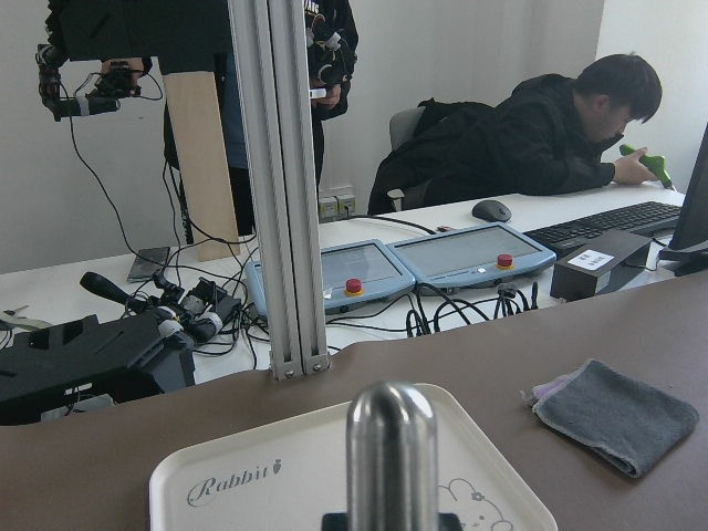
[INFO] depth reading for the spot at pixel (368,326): 0.86 m.
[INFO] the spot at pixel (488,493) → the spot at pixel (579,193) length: 1.22 m.
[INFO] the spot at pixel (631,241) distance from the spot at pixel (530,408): 0.62 m.
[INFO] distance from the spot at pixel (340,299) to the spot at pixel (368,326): 0.08 m.
